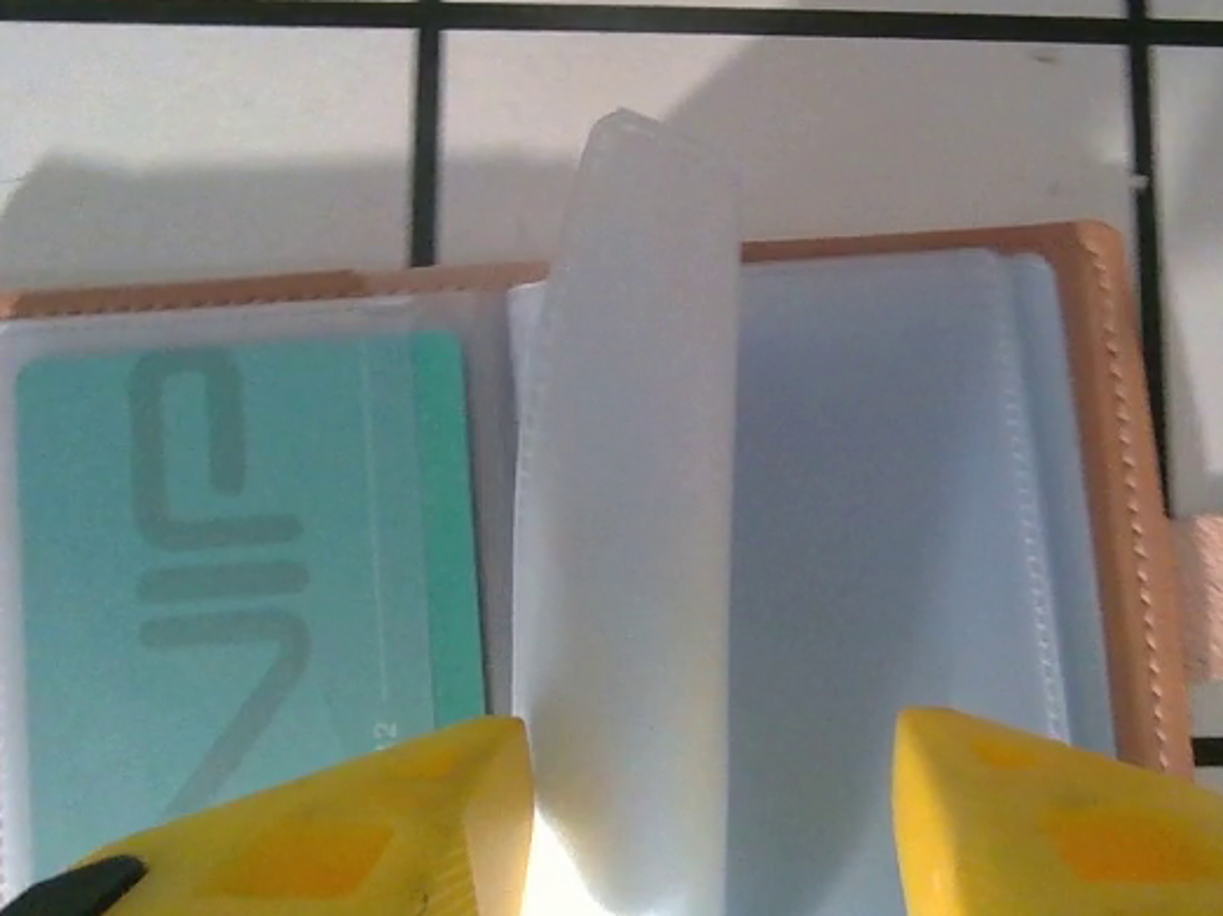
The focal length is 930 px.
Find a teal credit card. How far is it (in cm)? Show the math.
Pixel: (235, 556)
Opposite edges: (22, 617), (476, 588)
Size in pixels = sqrt((476 - 22)**2 + (617 - 588)**2) = 455 px
Actual size ~ 5.5 cm
Distance from the camera = focal length * actual size / size in pixels = 930 * 5.5 / 455 = 11.2 cm
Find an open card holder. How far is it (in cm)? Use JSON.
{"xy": [914, 483], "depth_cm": 11.6}
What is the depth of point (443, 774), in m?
0.077
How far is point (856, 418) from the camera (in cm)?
11.7
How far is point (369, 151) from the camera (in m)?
0.125
